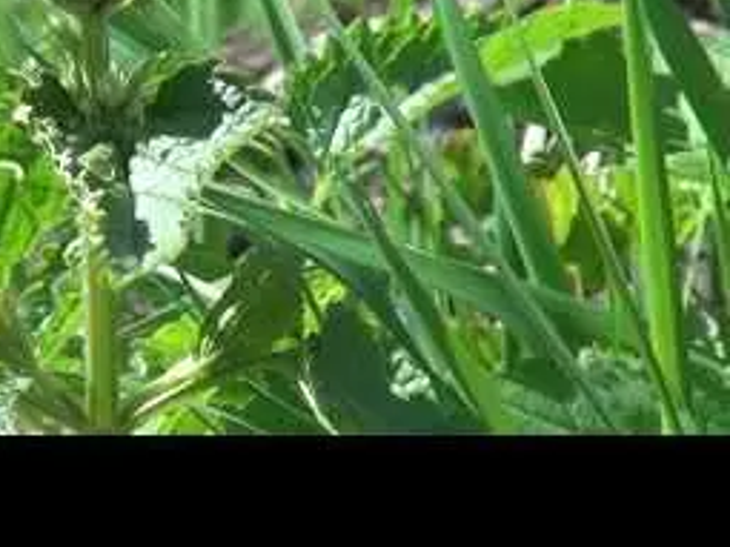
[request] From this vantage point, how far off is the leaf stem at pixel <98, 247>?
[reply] 62.6 centimeters
